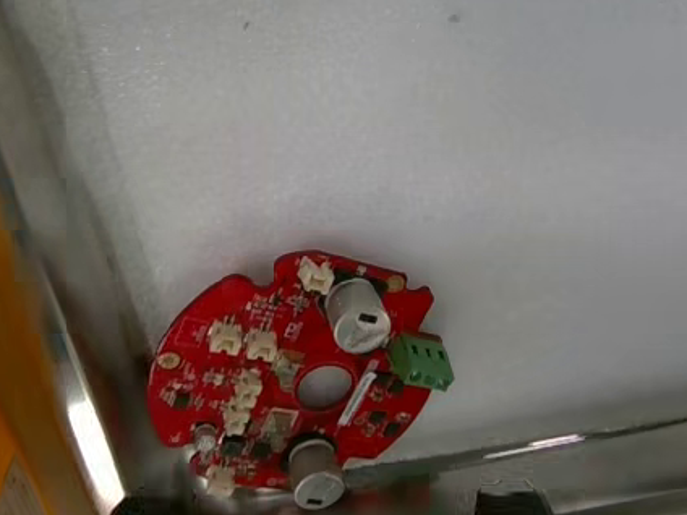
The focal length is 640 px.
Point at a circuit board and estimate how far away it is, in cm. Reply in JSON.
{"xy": [237, 371], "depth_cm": 18.9}
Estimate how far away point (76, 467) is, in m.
0.188
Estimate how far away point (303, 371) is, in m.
0.195
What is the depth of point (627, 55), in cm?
17.7
